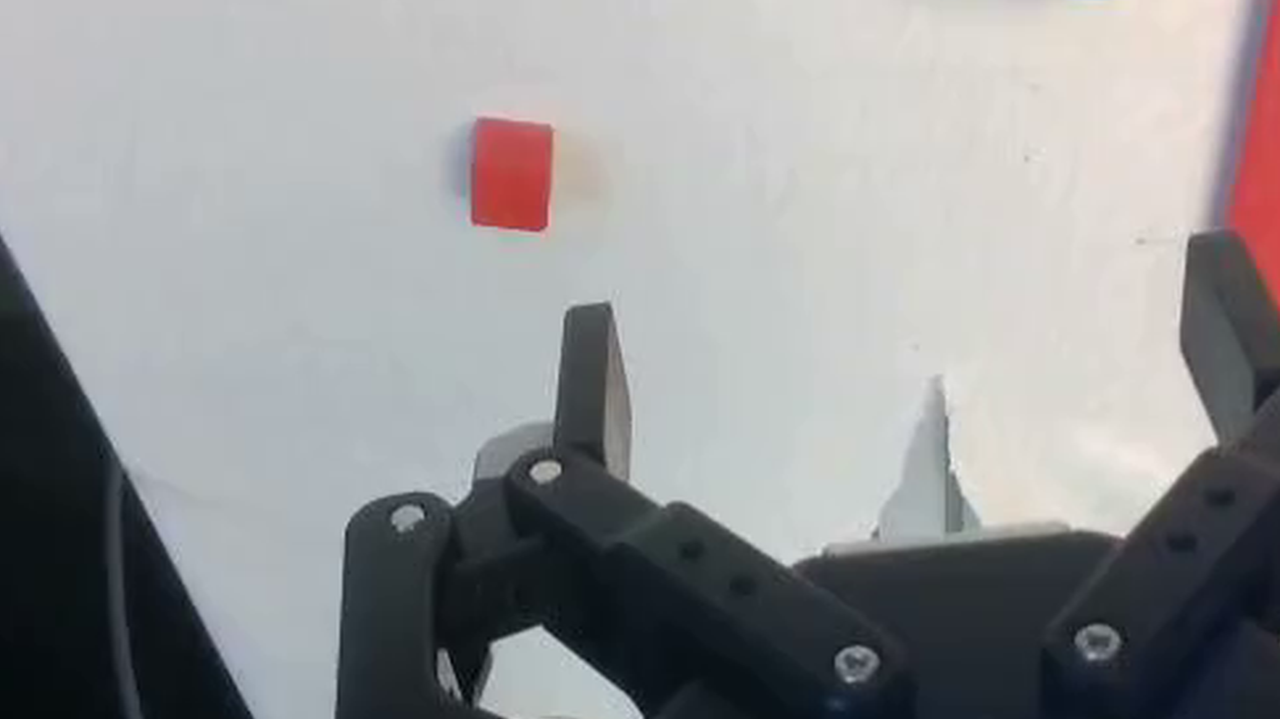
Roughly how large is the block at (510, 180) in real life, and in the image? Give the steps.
Real span: about 3.9 cm
Edge pixels: (508, 227), (514, 122)
Span in the image = sqrt((514 - 508)^2 + (227 - 122)^2) = 105 px
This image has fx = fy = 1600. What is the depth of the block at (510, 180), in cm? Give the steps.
Distance = focal length * real span / span in the image = 1600 * 3.9 / 105 = 59.4 cm
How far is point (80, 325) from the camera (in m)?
0.69
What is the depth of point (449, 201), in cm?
63.4
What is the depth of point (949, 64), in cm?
58.6
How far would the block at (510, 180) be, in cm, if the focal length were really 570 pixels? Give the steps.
Distance = focal length * real span / span in the image = 570 * 3.9 / 105 = 21.2 cm
